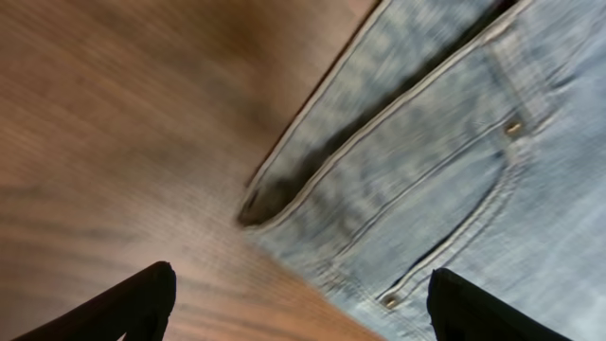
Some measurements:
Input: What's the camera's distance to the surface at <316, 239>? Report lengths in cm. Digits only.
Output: 16.5
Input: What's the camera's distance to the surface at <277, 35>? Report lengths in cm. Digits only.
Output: 13.1
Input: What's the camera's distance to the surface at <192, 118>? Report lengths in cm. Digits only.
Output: 14.0
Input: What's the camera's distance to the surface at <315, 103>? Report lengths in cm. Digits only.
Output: 14.2
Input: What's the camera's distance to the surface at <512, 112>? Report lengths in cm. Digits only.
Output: 15.2
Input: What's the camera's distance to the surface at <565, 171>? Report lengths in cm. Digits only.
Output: 16.5
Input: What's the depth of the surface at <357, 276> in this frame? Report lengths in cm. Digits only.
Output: 17.4
